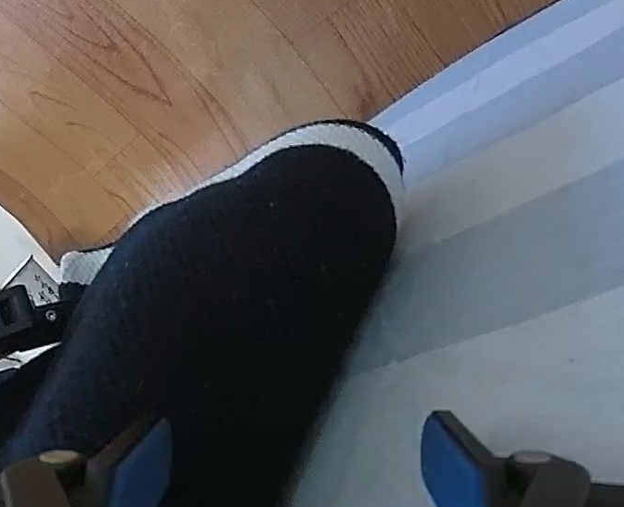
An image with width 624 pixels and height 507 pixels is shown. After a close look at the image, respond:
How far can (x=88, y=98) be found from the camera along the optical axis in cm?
58.5

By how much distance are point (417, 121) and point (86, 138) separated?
13.48 inches

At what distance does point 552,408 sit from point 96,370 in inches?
4.57

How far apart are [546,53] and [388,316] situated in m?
0.18

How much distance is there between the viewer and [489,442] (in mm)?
160

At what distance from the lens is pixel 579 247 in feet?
0.63

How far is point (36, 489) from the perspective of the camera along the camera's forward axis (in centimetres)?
8.2

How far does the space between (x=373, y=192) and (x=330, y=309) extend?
4.8 centimetres

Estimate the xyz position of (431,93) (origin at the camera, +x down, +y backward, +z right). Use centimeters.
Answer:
(-10.4, -44.1, 7.8)

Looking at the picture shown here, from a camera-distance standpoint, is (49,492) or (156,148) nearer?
(49,492)

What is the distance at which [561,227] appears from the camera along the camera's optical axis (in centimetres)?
20.6

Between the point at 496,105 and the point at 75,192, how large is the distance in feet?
1.53

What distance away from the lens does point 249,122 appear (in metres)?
0.55

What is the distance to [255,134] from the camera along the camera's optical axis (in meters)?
0.56

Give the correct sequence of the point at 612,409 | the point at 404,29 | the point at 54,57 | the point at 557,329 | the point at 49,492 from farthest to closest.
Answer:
the point at 54,57, the point at 404,29, the point at 557,329, the point at 612,409, the point at 49,492

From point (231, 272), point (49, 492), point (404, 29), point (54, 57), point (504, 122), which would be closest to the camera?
point (49, 492)

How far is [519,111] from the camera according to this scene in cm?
30.1

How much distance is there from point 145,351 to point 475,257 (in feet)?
0.37

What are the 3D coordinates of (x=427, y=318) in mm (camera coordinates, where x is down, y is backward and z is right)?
(21, -223, 37)

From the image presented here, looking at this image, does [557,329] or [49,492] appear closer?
[49,492]

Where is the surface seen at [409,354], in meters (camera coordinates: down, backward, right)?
(0.031, -0.215, 0.031)

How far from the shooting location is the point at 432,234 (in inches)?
10.58

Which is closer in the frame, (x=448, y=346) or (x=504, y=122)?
(x=448, y=346)
